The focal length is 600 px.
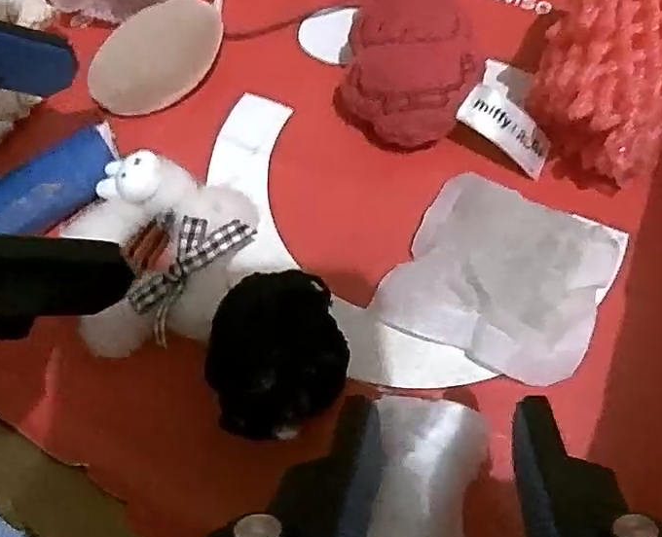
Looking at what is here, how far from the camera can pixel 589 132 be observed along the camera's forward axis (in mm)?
164

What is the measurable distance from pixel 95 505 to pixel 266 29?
0.176 metres

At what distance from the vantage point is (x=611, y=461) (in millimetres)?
140

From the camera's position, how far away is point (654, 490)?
123 millimetres

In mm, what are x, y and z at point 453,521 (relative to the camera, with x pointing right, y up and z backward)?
(26, -57, -125)

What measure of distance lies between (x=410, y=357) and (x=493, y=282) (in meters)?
0.030

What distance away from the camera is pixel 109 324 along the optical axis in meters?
0.161

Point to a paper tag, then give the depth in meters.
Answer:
(505, 119), 0.177 meters

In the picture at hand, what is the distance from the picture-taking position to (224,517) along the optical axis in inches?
5.66

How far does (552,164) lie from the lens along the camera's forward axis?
0.188 metres

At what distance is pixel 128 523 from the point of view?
0.132 metres

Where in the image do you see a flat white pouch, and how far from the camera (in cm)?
(505, 279), 15.6 cm

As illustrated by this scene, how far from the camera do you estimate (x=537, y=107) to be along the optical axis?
0.578 feet

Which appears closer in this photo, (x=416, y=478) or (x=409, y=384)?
(x=416, y=478)

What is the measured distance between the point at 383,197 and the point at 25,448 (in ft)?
0.425

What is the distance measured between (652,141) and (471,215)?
2.34 inches

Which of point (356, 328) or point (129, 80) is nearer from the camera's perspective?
point (356, 328)

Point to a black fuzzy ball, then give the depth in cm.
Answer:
(276, 352), 13.3 cm

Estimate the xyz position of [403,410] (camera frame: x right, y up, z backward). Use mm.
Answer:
(16, -32, -134)

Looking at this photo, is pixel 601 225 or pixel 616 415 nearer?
pixel 616 415
